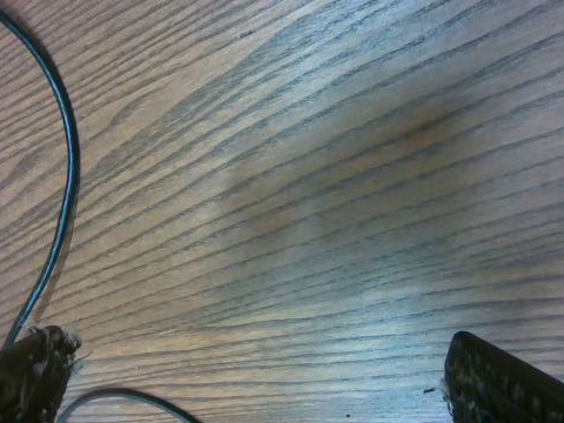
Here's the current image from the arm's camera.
**Question:** The spot at (61, 260) or the spot at (423, 180), which one's closer?
**Answer:** The spot at (423, 180) is closer.

**Question:** The spot at (192, 165) or the spot at (53, 299), which one's closer?
**Answer:** The spot at (192, 165) is closer.

**Question:** Where along the depth axis is the spot at (355, 203), counting from the camera?
**Answer:** It's 0.164 metres away.

